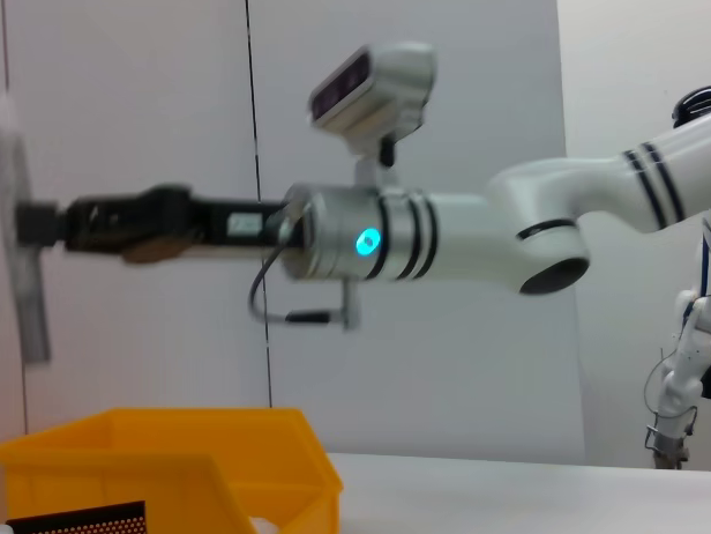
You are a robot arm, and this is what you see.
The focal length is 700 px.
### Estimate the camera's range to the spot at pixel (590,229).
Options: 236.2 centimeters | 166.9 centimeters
236.2 centimeters

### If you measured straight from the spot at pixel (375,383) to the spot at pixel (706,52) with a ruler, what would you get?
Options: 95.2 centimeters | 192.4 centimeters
192.4 centimeters

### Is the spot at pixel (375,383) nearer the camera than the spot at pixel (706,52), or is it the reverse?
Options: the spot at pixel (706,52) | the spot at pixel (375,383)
the spot at pixel (375,383)

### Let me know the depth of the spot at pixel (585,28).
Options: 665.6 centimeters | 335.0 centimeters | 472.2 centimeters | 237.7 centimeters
237.7 centimeters

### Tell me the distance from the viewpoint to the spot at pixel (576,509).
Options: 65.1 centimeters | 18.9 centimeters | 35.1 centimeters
65.1 centimeters

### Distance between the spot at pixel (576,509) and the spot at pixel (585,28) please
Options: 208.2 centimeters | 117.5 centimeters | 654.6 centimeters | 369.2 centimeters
208.2 centimeters

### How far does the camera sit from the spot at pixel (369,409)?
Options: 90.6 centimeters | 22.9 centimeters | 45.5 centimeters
90.6 centimeters

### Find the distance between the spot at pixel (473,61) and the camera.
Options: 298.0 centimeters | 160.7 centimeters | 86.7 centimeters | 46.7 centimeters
86.7 centimeters

